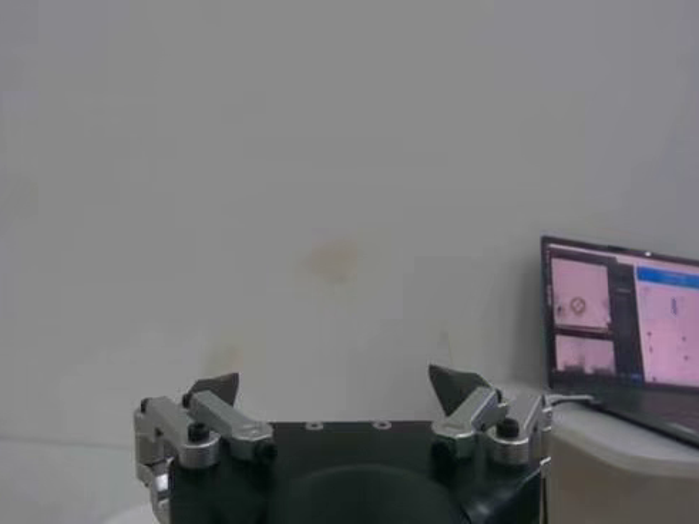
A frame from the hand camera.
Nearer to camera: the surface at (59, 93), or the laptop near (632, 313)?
The surface at (59, 93) is closer to the camera.
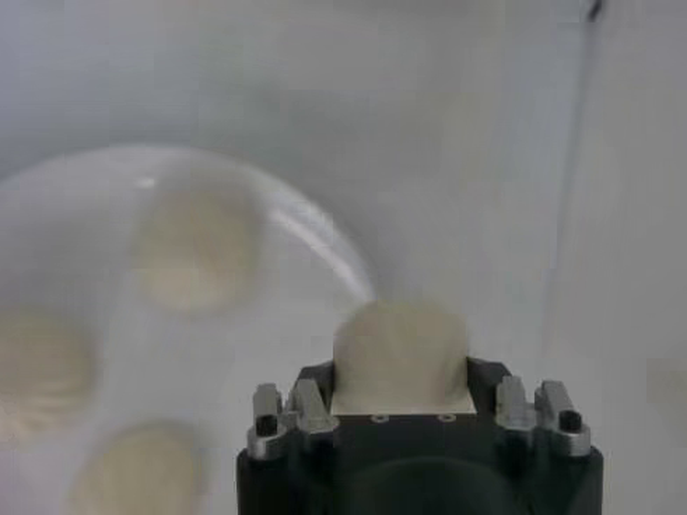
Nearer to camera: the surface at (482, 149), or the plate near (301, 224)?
The plate near (301, 224) is closer to the camera.
